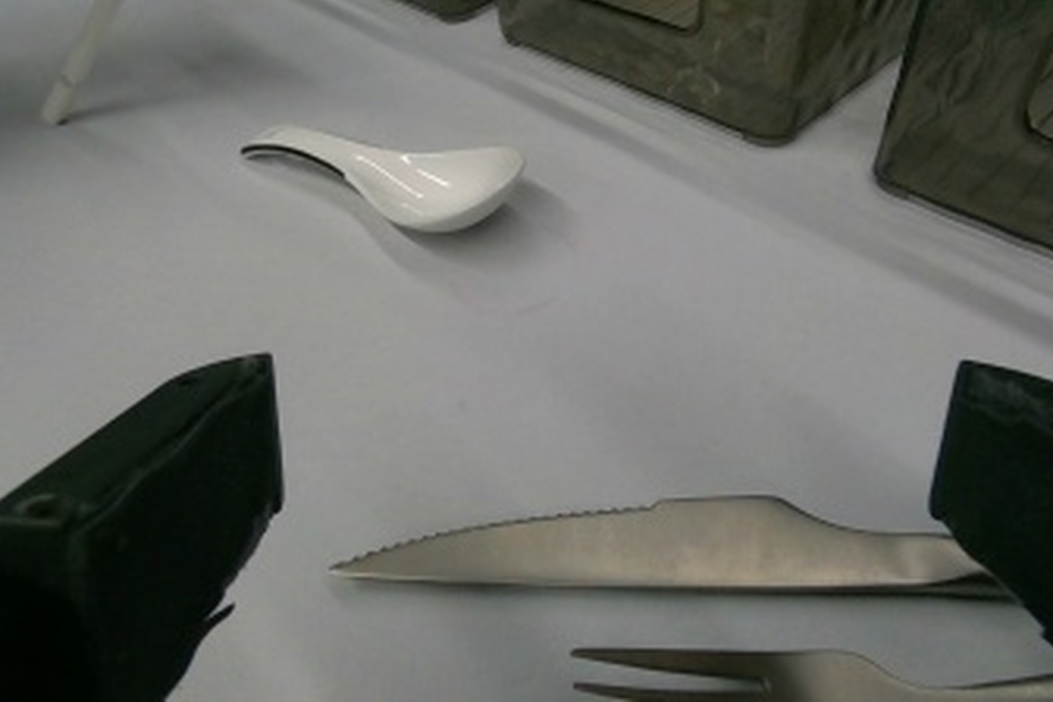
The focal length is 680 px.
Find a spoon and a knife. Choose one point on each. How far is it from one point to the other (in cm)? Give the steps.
Spoon: at (437, 192), depth ≈ 21.8 cm
Knife: at (738, 543), depth ≈ 14.2 cm
Offset across the image ≈ 11.5 cm
Depth offset = 21.8 - 14.2 = 7.6 cm
Distance = √(offset across the image² + depth offset²) = √(11.5² + 7.6²) = 13.8 cm
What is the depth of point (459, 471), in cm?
16.4
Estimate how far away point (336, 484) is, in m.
0.166
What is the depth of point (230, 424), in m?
0.074
